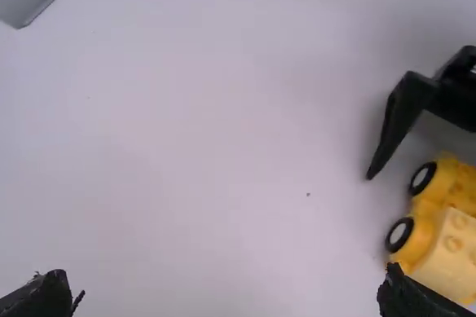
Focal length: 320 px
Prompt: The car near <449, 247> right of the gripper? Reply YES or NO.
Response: YES.

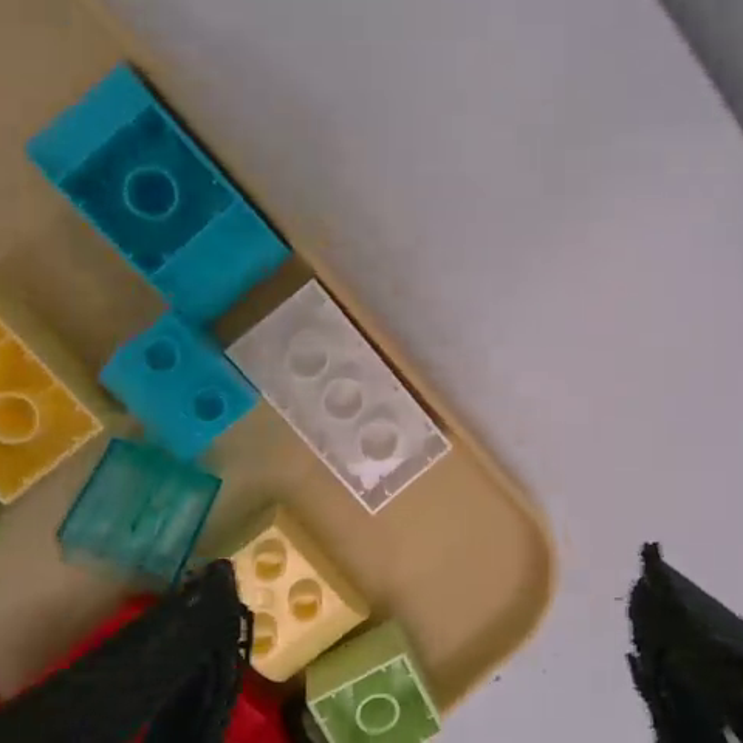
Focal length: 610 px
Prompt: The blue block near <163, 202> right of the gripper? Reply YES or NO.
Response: NO.

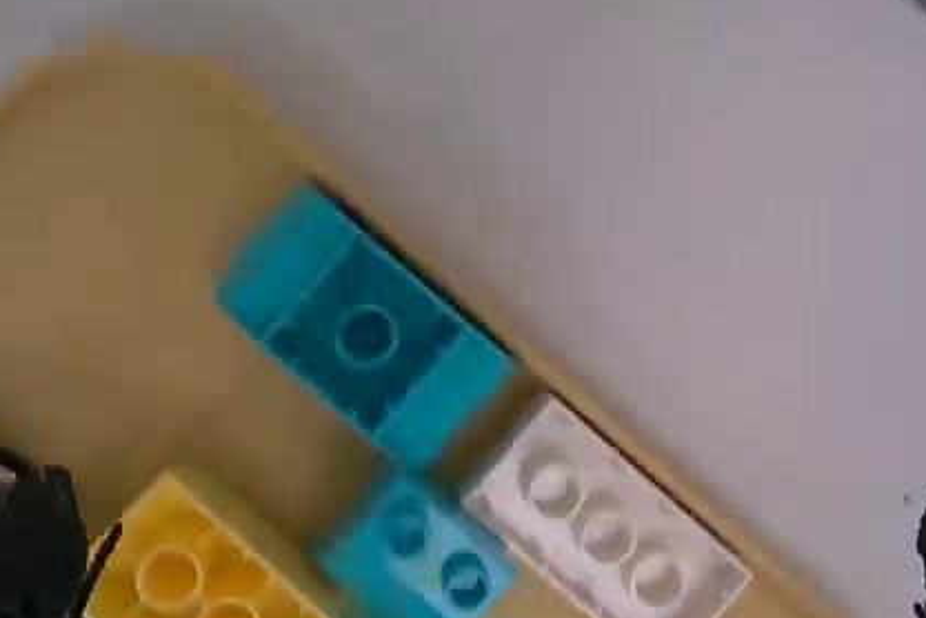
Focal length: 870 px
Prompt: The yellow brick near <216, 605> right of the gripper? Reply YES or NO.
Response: NO.

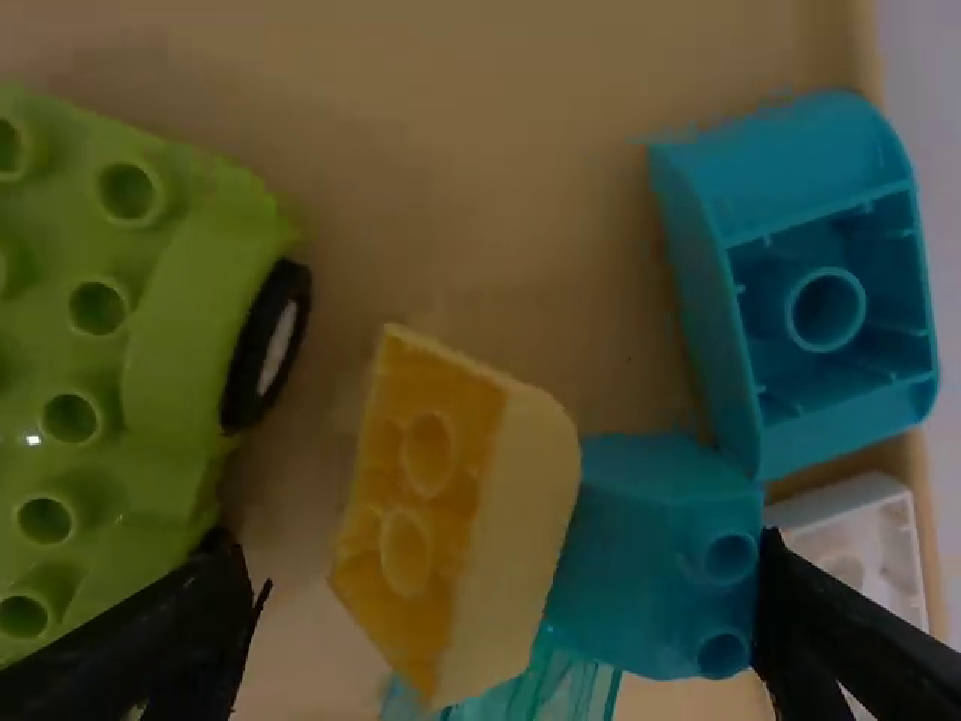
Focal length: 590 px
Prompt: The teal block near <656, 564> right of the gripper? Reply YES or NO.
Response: YES.

